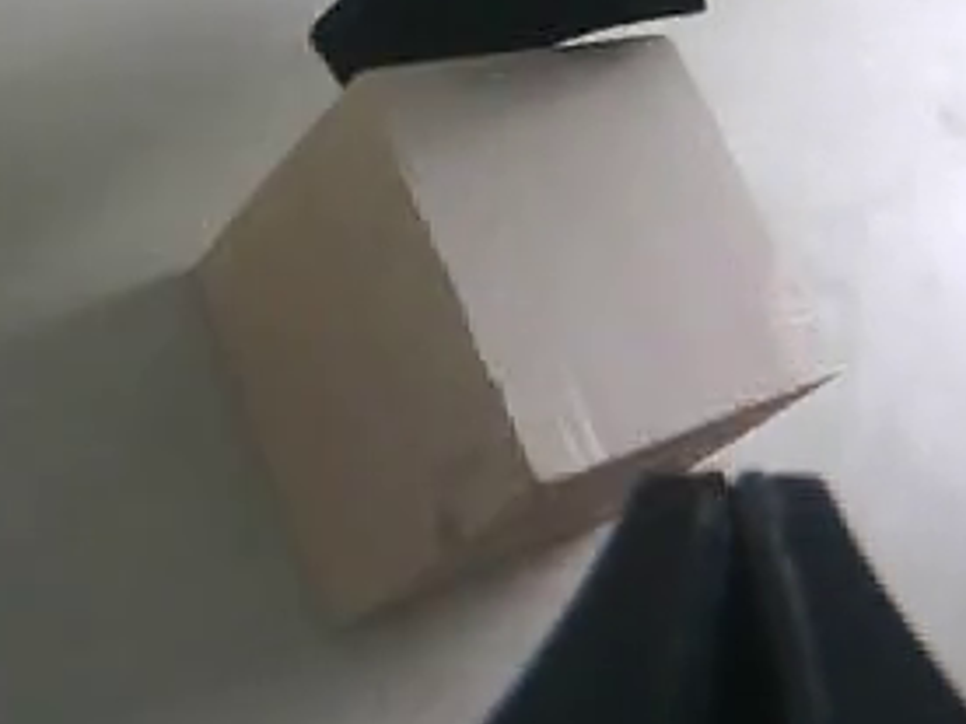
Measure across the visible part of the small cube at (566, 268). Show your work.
Real size ≈ 10.9 cm
Endpoints: (240, 393), (750, 198)
Size in the image = √((750 − 240)² + (393 − 198)²) = 546 px
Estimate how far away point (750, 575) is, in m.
0.099
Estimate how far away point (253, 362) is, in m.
0.345
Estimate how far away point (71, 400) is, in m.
0.330
